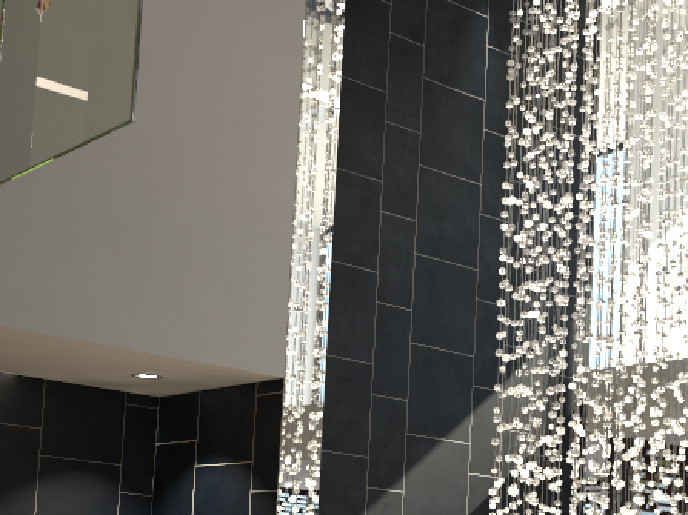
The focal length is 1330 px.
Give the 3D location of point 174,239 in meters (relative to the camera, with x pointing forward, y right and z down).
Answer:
(7.15, -0.91, -0.10)

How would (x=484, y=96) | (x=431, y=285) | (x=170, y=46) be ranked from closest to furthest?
(x=170, y=46) < (x=431, y=285) < (x=484, y=96)

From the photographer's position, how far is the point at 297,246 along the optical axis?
7714 mm

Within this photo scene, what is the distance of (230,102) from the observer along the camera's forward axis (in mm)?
7559

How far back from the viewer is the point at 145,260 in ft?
23.0

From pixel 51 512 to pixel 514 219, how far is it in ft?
11.7

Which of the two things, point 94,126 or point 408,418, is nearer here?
point 94,126

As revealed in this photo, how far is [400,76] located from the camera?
8479mm

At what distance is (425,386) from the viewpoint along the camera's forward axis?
8.21 meters

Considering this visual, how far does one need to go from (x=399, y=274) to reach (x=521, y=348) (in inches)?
44.2

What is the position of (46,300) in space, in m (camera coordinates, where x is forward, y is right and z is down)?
(6.57, -1.48, 0.21)

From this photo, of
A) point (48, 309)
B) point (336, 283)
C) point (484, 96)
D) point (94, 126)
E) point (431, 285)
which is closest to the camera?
point (94, 126)

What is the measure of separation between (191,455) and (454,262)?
6.76 ft

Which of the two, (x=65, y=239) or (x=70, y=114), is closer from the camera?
(x=70, y=114)

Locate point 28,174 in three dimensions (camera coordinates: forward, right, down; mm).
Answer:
(6632, -1569, -412)

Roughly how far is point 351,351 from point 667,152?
2027 mm

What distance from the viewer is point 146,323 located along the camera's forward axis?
6.95m

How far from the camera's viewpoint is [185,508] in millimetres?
7978

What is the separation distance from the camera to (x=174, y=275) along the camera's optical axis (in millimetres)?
7114

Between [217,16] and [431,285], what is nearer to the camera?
[217,16]

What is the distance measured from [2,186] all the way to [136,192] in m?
0.78

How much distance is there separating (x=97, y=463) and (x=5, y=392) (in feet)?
2.48

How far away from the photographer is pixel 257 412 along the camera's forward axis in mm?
7612
